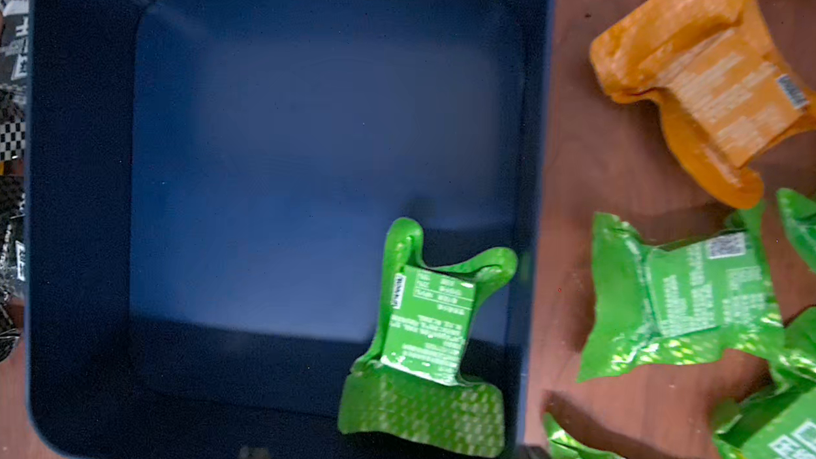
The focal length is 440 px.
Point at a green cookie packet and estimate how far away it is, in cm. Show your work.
Pixel: (683, 300)
Edges: (596, 296), (770, 274)
Size in pixels = √((770 − 596)² + (296 − 274)²) = 175 px
Actual size ≈ 6.8 cm
Distance from the camera = focal length × actual size / size in pixels = 440 × 6.8 / 175 = 17.1 cm
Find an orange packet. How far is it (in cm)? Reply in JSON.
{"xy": [691, 55], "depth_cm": 17.4}
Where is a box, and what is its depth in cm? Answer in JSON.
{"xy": [291, 76], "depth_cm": 20.8}
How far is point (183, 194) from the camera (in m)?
0.215
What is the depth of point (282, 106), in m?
0.209
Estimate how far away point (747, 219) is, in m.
0.176
